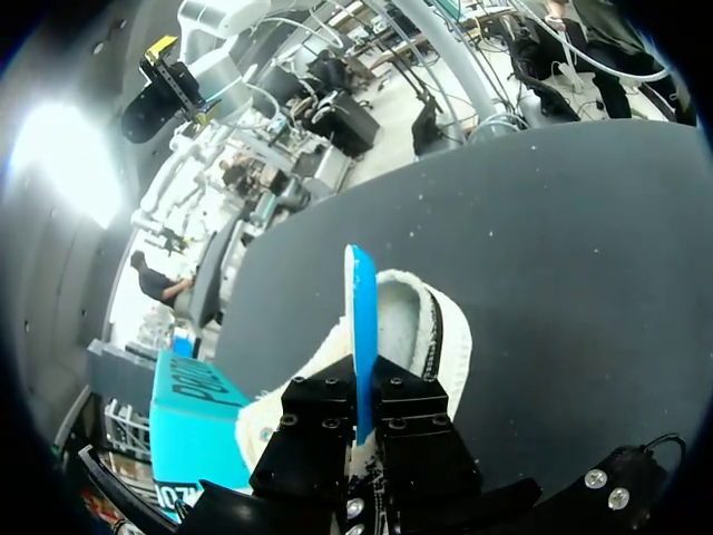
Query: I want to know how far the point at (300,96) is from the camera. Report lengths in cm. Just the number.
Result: 169.5
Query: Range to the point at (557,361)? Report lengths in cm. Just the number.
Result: 9.4
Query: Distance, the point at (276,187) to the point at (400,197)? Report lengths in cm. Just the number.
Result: 230.6
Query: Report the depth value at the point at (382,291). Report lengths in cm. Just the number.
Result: 15.1
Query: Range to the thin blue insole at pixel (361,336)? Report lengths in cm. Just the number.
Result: 10.2
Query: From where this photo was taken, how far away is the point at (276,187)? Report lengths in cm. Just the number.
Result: 219.6
